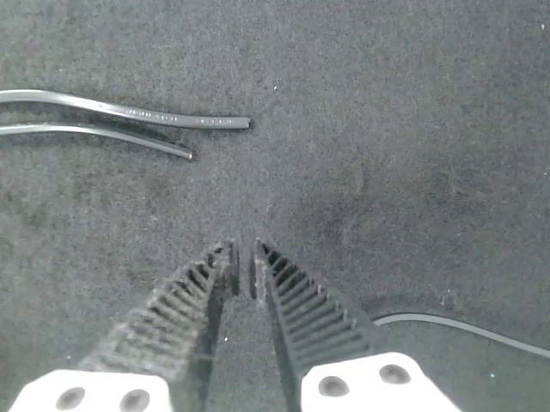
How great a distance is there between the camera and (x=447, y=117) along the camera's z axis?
15.5 centimetres

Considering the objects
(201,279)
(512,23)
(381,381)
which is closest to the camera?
(381,381)

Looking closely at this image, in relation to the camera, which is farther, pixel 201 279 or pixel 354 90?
pixel 354 90

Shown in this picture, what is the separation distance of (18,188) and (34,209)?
1.1cm

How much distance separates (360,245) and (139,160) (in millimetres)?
95

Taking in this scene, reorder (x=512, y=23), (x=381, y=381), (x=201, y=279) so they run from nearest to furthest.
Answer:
(x=381, y=381) → (x=201, y=279) → (x=512, y=23)

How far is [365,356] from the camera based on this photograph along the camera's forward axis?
0.084m

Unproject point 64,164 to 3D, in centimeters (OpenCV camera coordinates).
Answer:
(-8.8, -1.7, 15.6)

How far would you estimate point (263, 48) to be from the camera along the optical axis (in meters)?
0.154

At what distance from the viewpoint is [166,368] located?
80 millimetres

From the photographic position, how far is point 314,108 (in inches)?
6.08

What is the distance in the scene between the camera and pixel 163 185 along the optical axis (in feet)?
0.512

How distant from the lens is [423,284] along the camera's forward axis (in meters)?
0.158

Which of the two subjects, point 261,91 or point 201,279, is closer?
point 201,279

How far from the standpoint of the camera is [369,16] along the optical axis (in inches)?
6.03

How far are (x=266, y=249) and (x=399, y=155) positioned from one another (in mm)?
68

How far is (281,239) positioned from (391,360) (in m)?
0.083

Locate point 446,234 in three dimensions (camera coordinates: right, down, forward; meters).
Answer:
(0.065, 0.011, 0.157)

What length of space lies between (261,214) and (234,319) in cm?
4.5

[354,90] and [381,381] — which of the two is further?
[354,90]

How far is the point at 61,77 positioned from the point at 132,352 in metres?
0.122

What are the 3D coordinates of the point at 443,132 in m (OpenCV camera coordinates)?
(0.063, -0.029, 0.155)

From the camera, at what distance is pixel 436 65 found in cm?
15.4
